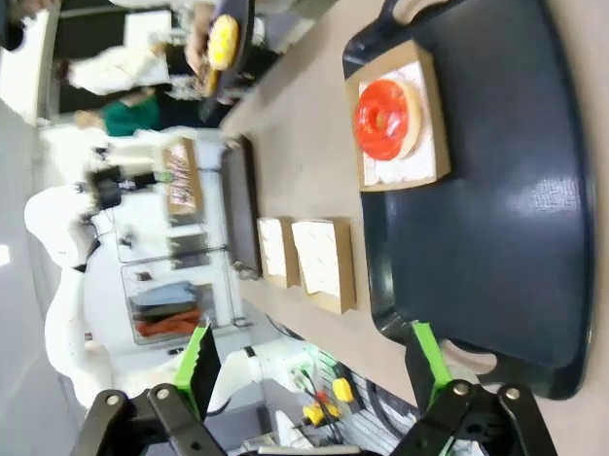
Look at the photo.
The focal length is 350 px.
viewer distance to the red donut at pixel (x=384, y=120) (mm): 355
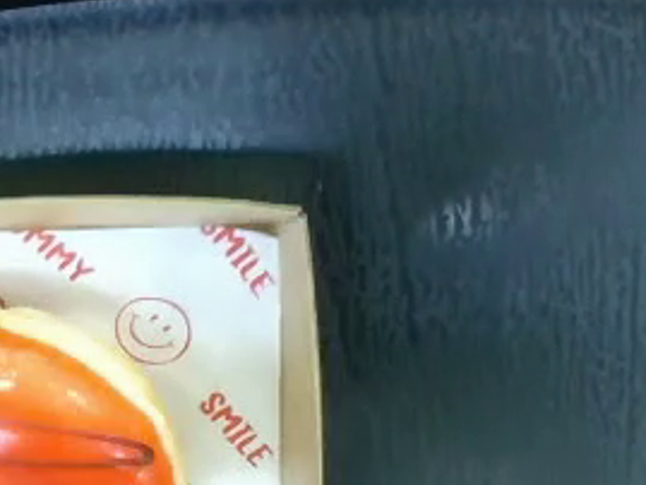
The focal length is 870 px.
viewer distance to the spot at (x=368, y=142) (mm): 192
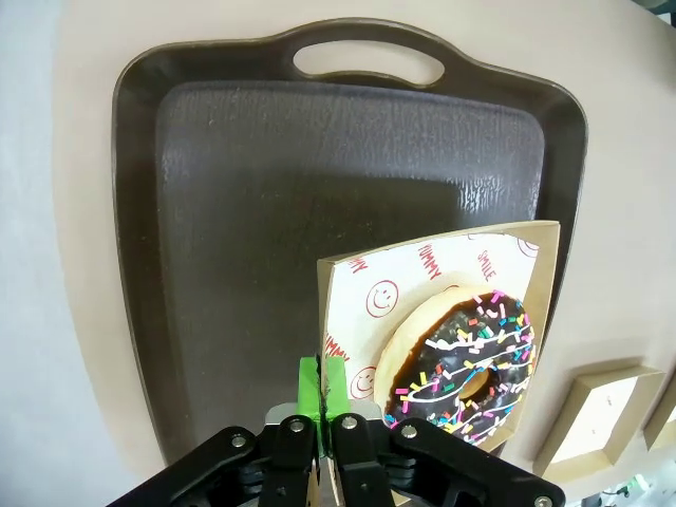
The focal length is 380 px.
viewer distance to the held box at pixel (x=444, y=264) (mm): 160
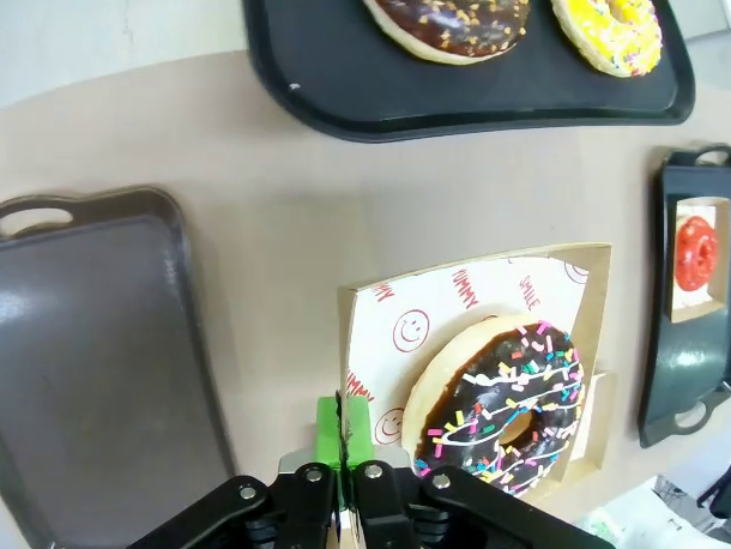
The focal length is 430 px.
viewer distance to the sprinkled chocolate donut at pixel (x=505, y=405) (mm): 153
